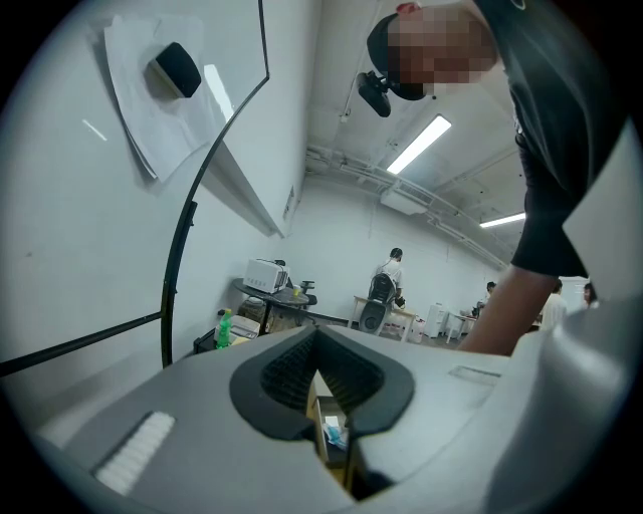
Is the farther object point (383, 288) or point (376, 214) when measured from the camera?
point (376, 214)

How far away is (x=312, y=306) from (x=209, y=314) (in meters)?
2.26

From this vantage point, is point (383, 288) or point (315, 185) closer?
point (383, 288)

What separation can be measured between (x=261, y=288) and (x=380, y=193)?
338.1cm

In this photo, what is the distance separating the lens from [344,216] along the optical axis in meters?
3.28

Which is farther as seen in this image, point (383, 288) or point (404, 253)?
point (404, 253)

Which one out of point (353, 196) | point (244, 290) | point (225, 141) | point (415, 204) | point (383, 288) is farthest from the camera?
point (353, 196)

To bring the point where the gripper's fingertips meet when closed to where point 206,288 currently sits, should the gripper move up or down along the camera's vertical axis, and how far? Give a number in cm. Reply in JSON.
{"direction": "down", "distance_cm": 19.1}

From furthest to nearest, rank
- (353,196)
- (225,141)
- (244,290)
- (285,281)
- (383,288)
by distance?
(353,196)
(383,288)
(285,281)
(244,290)
(225,141)

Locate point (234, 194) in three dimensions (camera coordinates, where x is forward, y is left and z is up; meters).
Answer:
(1.026, 0.654, 0.475)

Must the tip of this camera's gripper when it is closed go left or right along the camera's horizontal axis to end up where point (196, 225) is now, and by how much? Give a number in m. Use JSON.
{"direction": "left", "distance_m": 0.711}

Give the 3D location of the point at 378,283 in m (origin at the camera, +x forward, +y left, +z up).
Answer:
(1.941, -0.782, -0.372)

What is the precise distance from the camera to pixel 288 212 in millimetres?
2611

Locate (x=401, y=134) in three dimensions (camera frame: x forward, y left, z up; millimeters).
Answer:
(1839, -1286, 1935)

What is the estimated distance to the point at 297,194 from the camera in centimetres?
295.0

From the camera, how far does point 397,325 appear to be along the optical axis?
10.367ft

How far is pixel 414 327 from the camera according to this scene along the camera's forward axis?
2916 millimetres

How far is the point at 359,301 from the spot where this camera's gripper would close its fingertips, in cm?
278.4

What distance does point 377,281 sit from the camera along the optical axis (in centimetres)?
194.5

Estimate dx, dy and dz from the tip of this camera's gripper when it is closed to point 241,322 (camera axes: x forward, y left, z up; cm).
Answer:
(80.7, 54.1, -40.3)

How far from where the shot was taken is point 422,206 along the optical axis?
2.82m

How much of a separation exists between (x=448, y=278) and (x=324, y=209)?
401.0cm

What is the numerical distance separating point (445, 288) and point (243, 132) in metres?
5.20

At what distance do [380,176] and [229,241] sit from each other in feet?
9.88

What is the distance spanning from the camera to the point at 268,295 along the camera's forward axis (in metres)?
1.25

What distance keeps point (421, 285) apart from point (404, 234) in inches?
55.41

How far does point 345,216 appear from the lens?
3.28 metres
